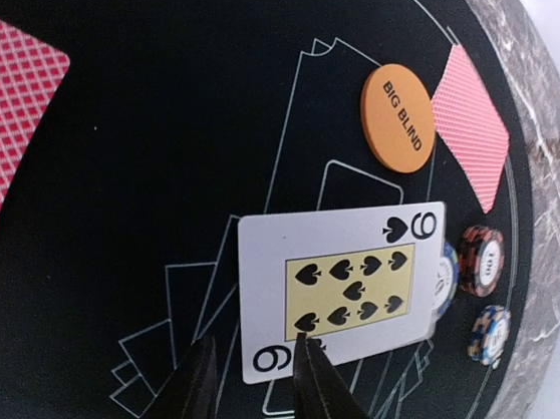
If your gaze crosses the photo side to side and lands on the orange disc earlier than the red-backed card at <3, 75>, which edge is it heading toward, left or right? -> left
Is the statement 'the red-backed card at <3, 75> is to the left of the gripper, as the camera sees it' true or false? -> true
